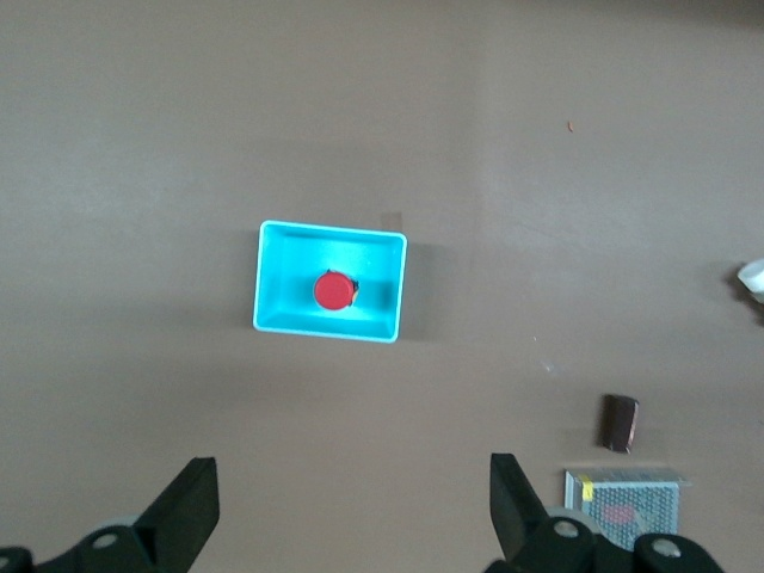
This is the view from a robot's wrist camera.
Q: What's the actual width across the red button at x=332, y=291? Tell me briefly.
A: Probably around 41 millimeters.
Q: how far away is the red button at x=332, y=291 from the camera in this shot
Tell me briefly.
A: About 463 millimeters from the camera.
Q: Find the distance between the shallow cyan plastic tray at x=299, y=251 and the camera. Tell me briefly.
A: Looks like 531 millimeters.
